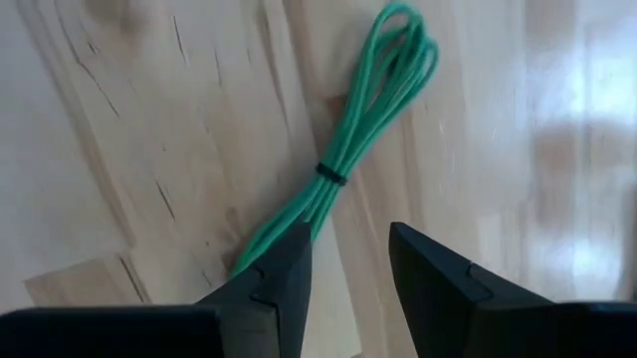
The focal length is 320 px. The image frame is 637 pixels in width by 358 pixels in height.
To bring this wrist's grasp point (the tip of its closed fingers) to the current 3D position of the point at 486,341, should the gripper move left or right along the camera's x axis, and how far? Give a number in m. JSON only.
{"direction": "right", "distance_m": 0.017}

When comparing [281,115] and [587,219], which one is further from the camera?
[587,219]

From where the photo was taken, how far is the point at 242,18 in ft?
0.455

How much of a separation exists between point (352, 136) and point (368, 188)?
3.3 cm

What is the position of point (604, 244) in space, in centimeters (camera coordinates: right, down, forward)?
(21.6, 5.0, 24.6)

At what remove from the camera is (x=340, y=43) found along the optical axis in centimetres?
15.4

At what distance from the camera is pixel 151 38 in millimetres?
130

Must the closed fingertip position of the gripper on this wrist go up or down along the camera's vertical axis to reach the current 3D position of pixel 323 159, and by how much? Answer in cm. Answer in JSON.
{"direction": "up", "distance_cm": 2.8}

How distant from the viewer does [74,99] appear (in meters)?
0.126

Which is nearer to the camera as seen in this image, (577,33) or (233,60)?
(233,60)

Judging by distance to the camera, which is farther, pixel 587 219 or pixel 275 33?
pixel 587 219

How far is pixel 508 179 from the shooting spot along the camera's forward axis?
20.3 centimetres

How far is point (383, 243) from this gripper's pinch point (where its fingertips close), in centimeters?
8.1

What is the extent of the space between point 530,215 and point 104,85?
25.2 cm

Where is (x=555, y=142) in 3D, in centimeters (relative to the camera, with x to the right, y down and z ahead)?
(15.1, -2.4, 20.9)

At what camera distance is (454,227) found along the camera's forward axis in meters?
0.198

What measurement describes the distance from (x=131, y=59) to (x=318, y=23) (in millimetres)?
81

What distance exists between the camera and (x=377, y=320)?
19.5 centimetres

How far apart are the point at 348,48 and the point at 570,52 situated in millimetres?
147

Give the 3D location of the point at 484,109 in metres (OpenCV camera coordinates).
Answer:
(0.093, -0.040, 0.187)

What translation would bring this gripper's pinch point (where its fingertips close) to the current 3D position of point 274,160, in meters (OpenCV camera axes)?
(-0.035, -0.027, 0.046)

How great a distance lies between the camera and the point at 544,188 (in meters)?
0.215

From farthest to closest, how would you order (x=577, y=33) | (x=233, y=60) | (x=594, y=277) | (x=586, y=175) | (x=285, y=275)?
(x=594, y=277) > (x=586, y=175) > (x=577, y=33) > (x=233, y=60) > (x=285, y=275)

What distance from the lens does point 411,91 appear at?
0.535 ft

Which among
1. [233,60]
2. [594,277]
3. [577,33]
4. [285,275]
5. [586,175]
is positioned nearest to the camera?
[285,275]

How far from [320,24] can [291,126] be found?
4.9cm

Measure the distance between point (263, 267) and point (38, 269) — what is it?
0.412 ft
